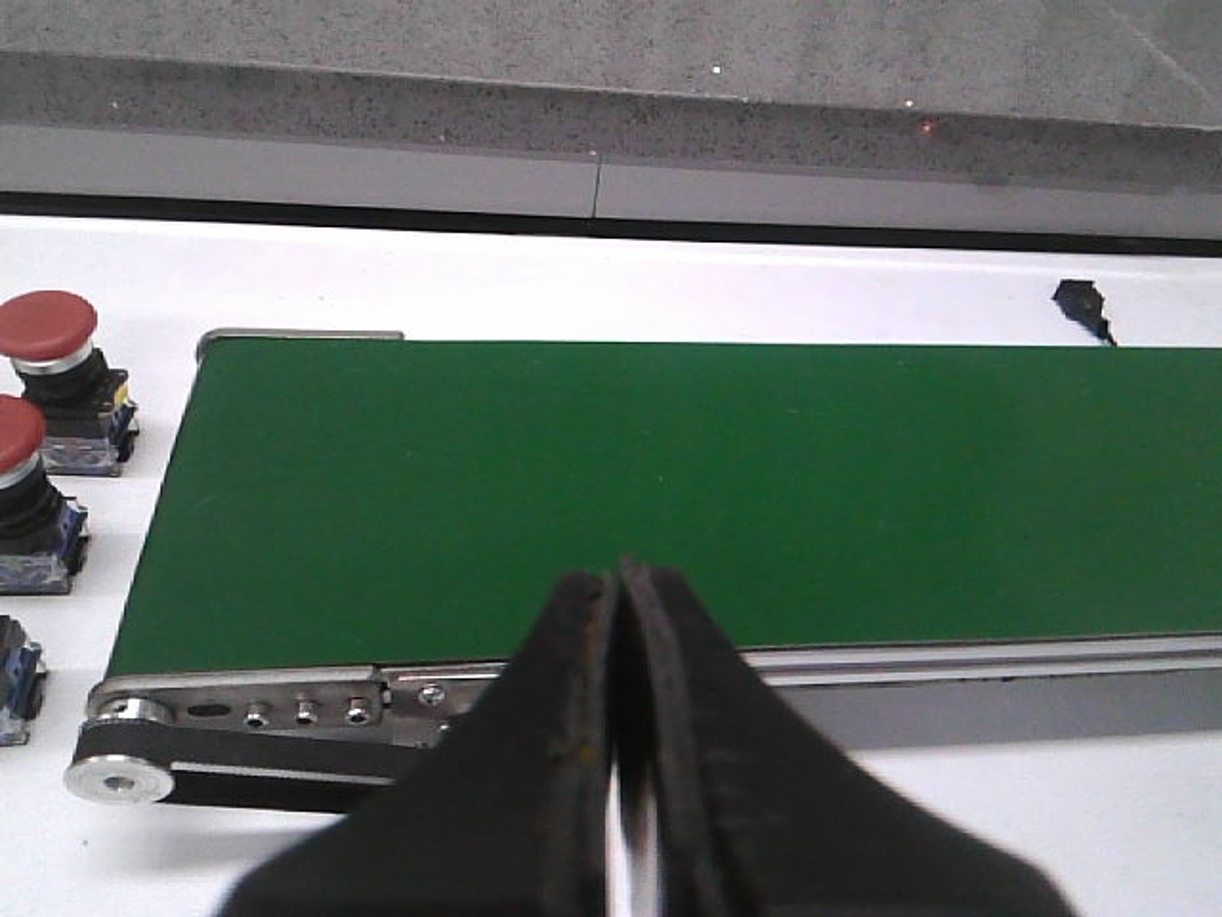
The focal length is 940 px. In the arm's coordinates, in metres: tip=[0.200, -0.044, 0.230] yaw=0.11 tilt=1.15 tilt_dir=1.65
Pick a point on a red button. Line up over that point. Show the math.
Red button: pixel (44, 323)
Spot straight below the gripper: below the image
Gap right in the image ≈ -0.200 m
Gap up in the image ≈ 0.220 m
Image right, in the arm's axes = (cos(yaw), sin(yaw)) = (cos(0.11), sin(0.11)) = (0.994, 0.110)
Image up, in the arm's axes = (-sin(yaw), cos(yaw)) = (-0.110, 0.994)
Move = gap right × image right + gap up × image up = -0.200 × (0.994, 0.110) + 0.220 × (-0.110, 0.994) = (-0.223, 0.197) m
New position = tip + move = (0.200, -0.044) + (-0.223, 0.197) = (-0.023, 0.153) m
Distance to move = √((-0.223)² + 0.197²) = 0.298 m
Lined up already (within 0.02 m)? 0.298 ≥ 0.02, so no
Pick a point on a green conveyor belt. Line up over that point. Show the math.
Green conveyor belt: pixel (379, 501)
Spot straight below the gripper: below the image
Gap right in the image ≈ -0.064 m
Gap up in the image ≈ 0.153 m
Image right, in the arm's axes = (cos(yaw), sin(yaw)) = (cos(0.11), sin(0.11)) = (0.994, 0.110)
Image up, in the arm's axes = (-sin(yaw), cos(yaw)) = (-0.110, 0.994)
Move = gap right × image right + gap up × image up = -0.064 × (0.994, 0.110) + 0.153 × (-0.110, 0.994) = (-0.080, 0.145) m
New position = tip + move = (0.200, -0.044) + (-0.080, 0.145) = (0.120, 0.101) m
Distance to move = √((-0.080)² + 0.145²) = 0.166 m
Lined up already (within 0.02 m)? 0.166 ≥ 0.02, so no
